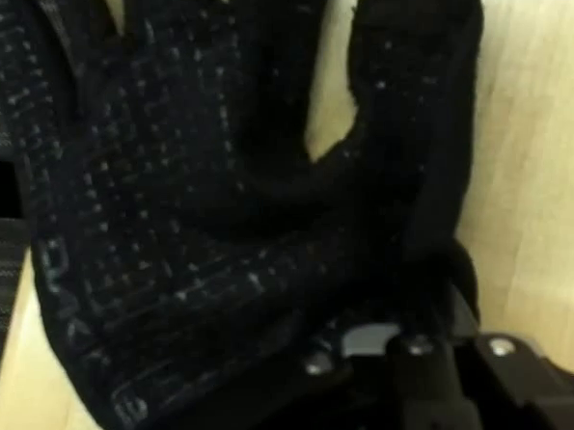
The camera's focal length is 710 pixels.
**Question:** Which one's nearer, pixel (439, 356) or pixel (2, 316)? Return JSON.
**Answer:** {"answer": "pixel (439, 356)"}

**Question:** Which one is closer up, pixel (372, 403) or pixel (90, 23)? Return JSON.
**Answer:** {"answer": "pixel (372, 403)"}

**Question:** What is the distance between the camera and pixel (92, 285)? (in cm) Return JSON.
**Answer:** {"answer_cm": 17.9}

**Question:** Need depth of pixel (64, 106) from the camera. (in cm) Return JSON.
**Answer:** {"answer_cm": 19.3}

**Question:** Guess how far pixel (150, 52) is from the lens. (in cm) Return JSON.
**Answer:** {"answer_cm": 19.0}

